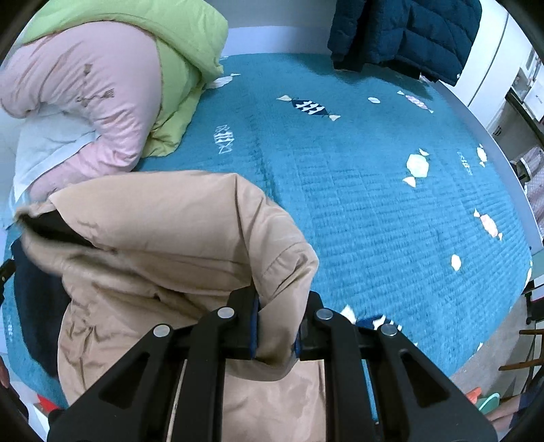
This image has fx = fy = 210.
### How far is the spot at (398, 68) from where the picture was taken?
55.9 cm

### For this image, determine the depth of the spot at (410, 174).
42.0 cm

### Let me know the depth of the teal bedspread located at (357, 211).
37.2 cm

